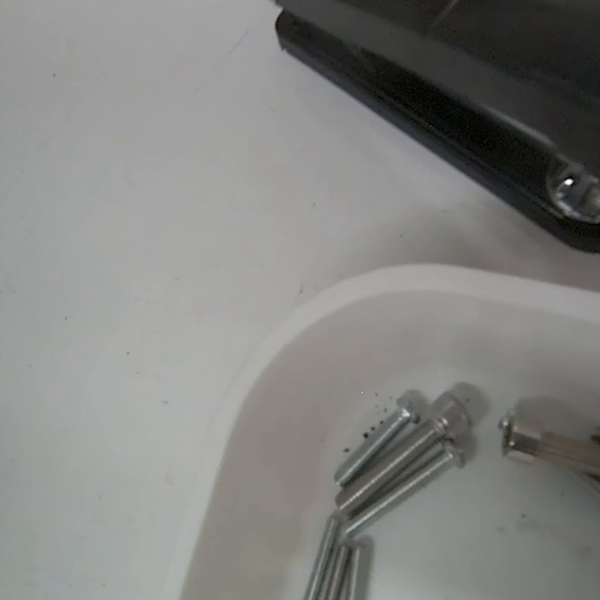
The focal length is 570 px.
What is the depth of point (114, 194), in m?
0.23
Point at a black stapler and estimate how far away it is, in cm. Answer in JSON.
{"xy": [533, 79], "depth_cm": 13.5}
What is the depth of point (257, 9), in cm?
23.1
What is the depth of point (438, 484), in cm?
17.6
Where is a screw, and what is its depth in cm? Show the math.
Location: (449, 419)
Endpoints: (346, 513), (462, 404)
Size in the image = sqrt((462 - 346)^2 + (513 - 404)^2) = 159 px
Real size: about 4.8 cm
Depth = focal length * real size / size in the image = 570 * 4.8 / 159 = 17.2 cm
